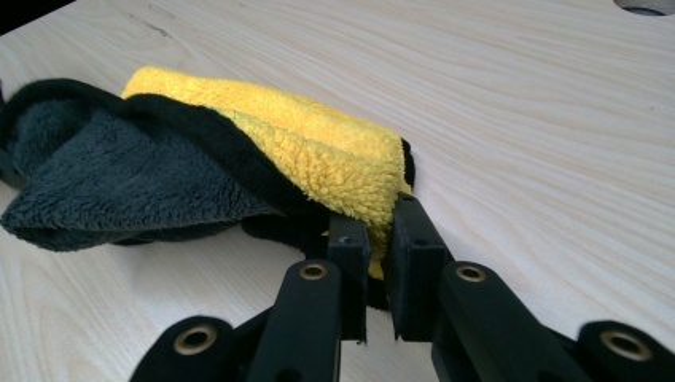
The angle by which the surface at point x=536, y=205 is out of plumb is 90 deg.
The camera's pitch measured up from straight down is 36 deg.
